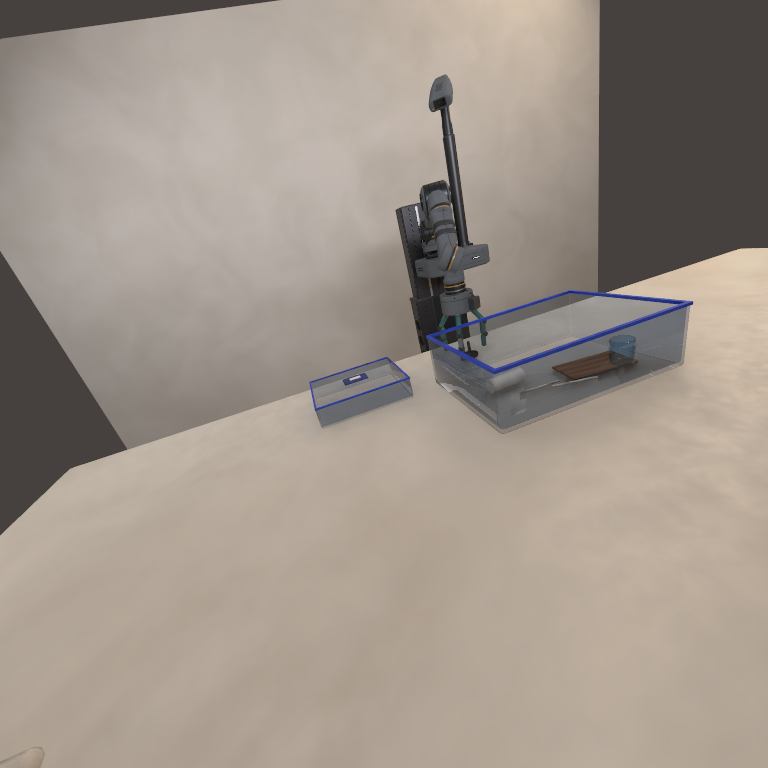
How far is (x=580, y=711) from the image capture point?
0.295 m

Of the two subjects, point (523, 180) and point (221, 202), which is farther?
point (523, 180)

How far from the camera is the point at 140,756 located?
0.341 m

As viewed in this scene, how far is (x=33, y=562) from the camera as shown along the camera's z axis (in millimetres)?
667

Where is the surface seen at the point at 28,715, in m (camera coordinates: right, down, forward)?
(-0.421, 0.393, 0.404)

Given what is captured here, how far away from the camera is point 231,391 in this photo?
7.923 ft

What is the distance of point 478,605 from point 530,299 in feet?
9.267

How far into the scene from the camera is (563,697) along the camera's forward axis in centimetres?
30.6

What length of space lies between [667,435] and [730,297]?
805 millimetres

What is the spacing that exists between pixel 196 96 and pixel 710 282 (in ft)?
8.413

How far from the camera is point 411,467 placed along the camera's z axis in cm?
65.4

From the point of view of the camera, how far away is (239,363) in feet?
7.769

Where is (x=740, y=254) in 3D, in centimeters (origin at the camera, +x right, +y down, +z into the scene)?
(145.9, -53.0, 139.5)

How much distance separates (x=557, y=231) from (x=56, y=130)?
3.192 metres

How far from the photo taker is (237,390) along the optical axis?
2424mm

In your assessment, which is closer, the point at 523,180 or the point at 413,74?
the point at 413,74

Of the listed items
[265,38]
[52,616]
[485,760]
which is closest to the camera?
[485,760]

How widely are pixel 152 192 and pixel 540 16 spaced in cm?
264.1

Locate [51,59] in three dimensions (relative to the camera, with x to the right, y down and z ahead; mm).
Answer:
(-1631, -1592, 1672)

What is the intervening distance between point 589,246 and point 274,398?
2801 mm

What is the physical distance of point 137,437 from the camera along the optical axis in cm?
234.7

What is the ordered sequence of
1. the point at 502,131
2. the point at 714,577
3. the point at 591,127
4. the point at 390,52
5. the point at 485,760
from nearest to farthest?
the point at 485,760 < the point at 714,577 < the point at 390,52 < the point at 502,131 < the point at 591,127

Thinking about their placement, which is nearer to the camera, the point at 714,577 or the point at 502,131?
the point at 714,577
